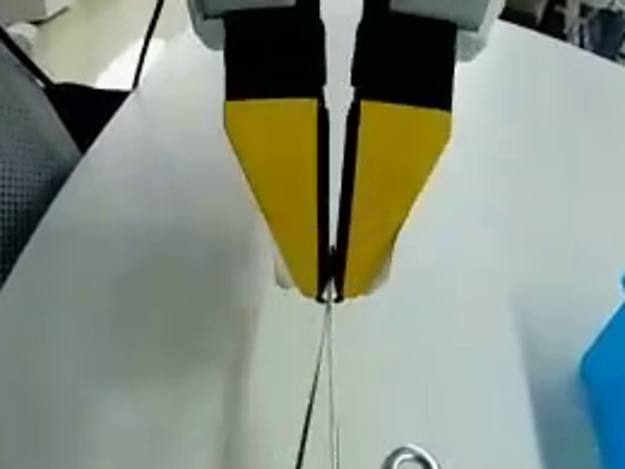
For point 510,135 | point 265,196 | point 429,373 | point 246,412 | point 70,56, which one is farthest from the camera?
point 70,56

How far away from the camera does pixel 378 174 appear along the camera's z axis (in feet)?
0.365

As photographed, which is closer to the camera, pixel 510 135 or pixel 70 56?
pixel 510 135

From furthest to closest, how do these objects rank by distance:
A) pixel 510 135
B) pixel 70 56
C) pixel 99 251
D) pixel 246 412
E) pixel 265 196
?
pixel 70 56 → pixel 510 135 → pixel 99 251 → pixel 246 412 → pixel 265 196

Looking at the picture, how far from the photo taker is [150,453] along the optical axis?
13.9cm

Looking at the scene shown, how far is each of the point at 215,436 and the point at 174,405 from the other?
1.8cm

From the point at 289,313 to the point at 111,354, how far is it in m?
0.067

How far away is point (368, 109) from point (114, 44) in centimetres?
261.5

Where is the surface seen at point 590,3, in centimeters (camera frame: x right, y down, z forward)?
(113.3, -104.7, 176.7)

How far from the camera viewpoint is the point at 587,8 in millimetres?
1831

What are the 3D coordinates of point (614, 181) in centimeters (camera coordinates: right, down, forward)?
(22.0, -5.1, 32.9)

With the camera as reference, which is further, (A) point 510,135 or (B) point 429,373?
(A) point 510,135

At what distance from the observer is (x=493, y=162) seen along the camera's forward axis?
1.007ft

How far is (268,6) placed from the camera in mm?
107

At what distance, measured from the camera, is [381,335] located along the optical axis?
18.7 cm

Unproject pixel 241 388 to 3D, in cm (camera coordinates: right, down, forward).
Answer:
(-2.4, 5.1, 16.2)

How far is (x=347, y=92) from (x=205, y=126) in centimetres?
11.1

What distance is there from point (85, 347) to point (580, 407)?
19.1cm

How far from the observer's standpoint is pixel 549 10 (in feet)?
5.562

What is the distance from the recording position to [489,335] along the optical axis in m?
0.195

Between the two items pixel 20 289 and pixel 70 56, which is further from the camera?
pixel 70 56

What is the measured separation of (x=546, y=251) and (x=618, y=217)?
0.093 m

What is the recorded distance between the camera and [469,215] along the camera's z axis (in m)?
0.257
